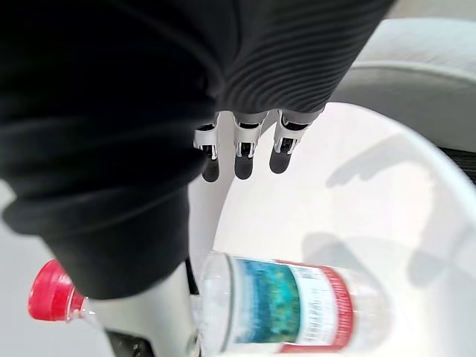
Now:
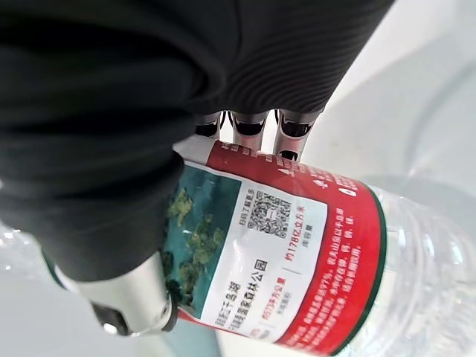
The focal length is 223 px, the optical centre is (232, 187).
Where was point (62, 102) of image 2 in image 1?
on the gripper
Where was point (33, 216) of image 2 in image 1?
on the gripper
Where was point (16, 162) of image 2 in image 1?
on the gripper
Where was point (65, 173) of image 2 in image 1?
on the gripper
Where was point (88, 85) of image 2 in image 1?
on the gripper
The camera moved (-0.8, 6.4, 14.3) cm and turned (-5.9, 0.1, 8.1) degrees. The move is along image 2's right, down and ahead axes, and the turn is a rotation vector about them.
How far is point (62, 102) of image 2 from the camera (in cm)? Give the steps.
Same point in image 1: it moves with the camera, so can't triangulate
Depth ≈ 3.7 cm
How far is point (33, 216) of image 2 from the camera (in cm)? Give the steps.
Same point in image 1: it moves with the camera, so can't triangulate
Depth ≈ 4.8 cm
